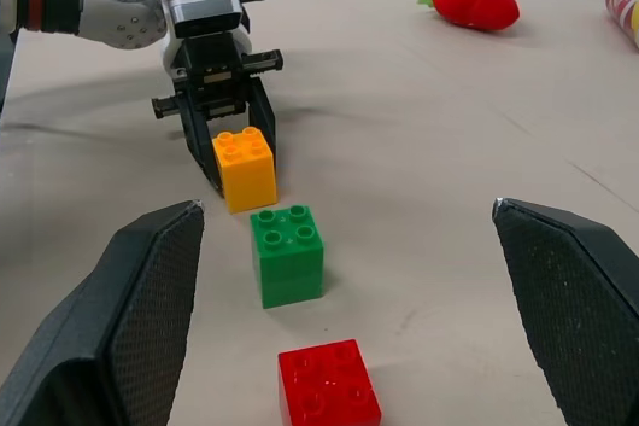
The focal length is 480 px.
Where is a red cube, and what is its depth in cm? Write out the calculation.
Pixel: (329, 396)
Edges: (281, 409), (375, 393)
Size in pixels = sqrt((375 - 281)**2 + (409 - 393)**2) = 95 px
Actual size ~ 3.3 cm
Distance = focal length * actual size / size in pixels = 480 * 3.3 / 95 = 16.7 cm
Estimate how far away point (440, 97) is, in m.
0.43
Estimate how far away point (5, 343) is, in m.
0.22
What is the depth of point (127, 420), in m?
0.06
